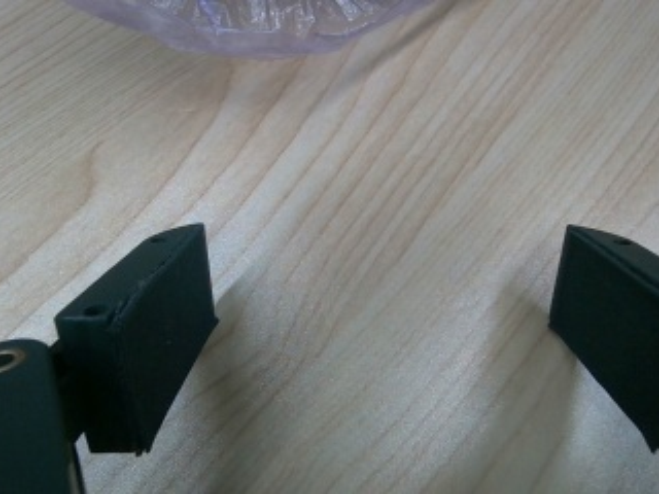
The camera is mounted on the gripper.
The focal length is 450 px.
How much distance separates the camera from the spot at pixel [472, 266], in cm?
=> 10.8 centimeters
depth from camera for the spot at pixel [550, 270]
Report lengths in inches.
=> 4.2 inches
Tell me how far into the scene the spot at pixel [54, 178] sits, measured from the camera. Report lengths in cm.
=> 12.4 centimeters
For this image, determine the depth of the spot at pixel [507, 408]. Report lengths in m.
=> 0.093 meters
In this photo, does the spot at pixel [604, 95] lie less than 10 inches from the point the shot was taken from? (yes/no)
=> yes
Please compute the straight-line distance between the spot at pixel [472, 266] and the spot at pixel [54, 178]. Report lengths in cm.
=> 11.3 centimeters
